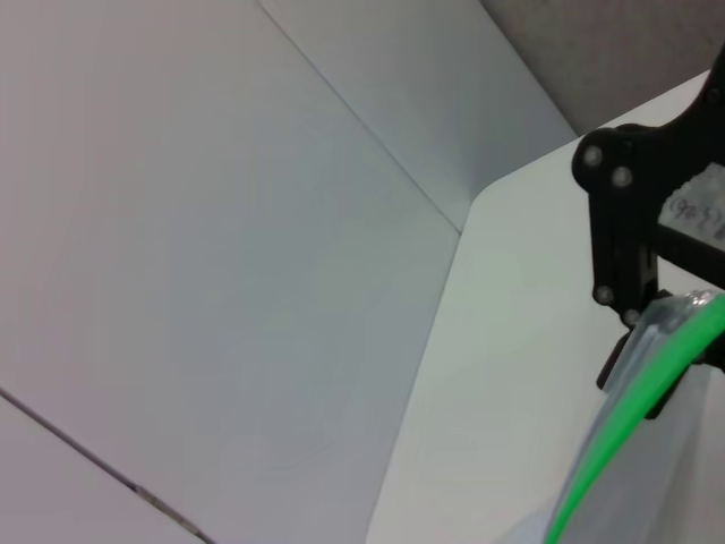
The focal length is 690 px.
less depth (the point at <471, 394> vs the point at <77, 307>): The point at <77, 307>.
front-most of the point at <448, 27>, the point at <356, 365>: The point at <356, 365>.
depth reading for the point at <466, 252>: 66.4 centimeters.
measured depth of the point at <57, 143>: 41.8 centimeters.
